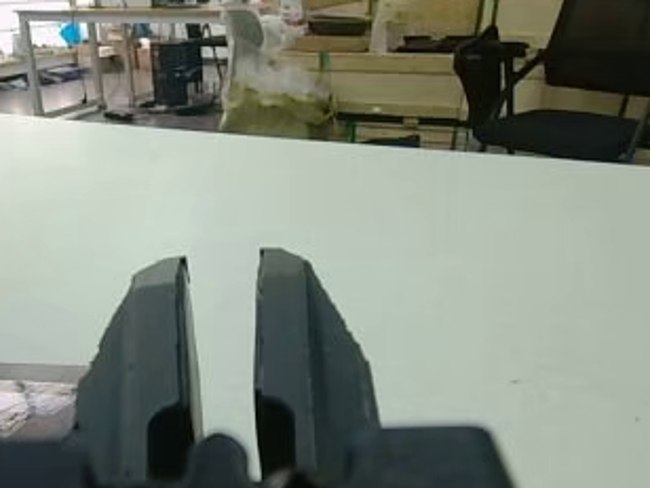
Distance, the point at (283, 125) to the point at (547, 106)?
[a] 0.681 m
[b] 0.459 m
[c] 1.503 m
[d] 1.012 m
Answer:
d
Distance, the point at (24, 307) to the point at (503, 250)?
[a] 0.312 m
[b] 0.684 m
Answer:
a
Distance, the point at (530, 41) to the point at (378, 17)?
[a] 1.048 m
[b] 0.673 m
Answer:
b
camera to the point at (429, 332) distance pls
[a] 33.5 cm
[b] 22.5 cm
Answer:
a
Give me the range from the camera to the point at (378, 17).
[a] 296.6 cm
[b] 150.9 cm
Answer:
a
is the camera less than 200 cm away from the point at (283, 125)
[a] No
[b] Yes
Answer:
a
